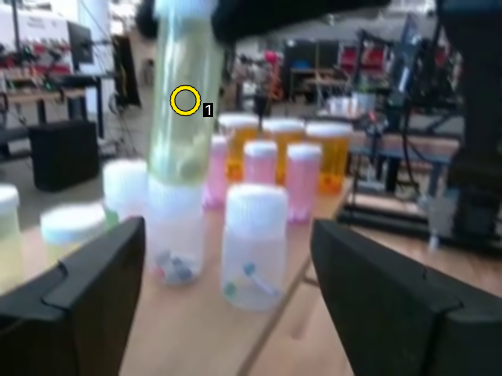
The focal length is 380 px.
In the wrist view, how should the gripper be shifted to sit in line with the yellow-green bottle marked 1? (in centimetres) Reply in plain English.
You'd go 1.6 cm left and 3.4 cm up.
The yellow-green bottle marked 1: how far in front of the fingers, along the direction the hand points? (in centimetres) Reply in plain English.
Around 3.3 cm forward.
